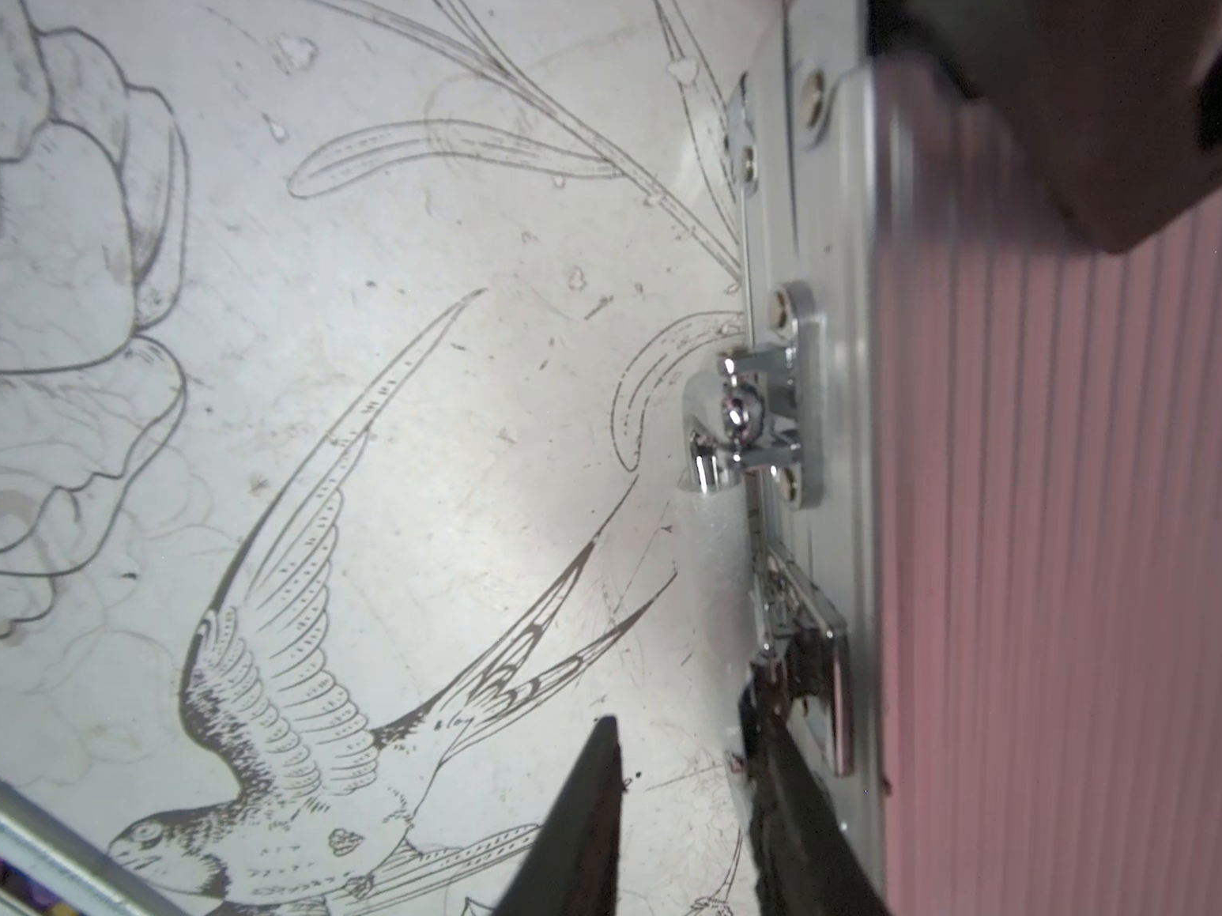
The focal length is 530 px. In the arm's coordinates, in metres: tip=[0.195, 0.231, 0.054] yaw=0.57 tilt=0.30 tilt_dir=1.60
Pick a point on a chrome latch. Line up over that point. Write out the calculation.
Chrome latch: at (823, 677)
Going straight down, the gripper lands at: (660, 609)
Gap right in the image ≈ 0.025 m
Gap up in the image ≈ 0.010 m (measured parallel to the ground, though from here the point appears below the landing spot)
Image right, in the arm's axes = (cos(yaw), sin(yaw)) = (cos(0.57), sin(0.57)) = (0.842, 0.540)
Image up, in the arm's axes = (-sin(yaw), cos(yaw)) = (-0.540, 0.842)
Move = gap right × image right + gap up × image up = 0.025 × (0.842, 0.540) + 0.010 × (-0.540, 0.842) = (0.016, 0.022) m
New position = tip + move = (0.195, 0.231) + (0.016, 0.022) = (0.211, 0.253) m
Length of the move = √(0.016² + 0.022²) = 0.027 m
Lined up before the move (within 0.02 m)? 0.027 ≥ 0.02, so no
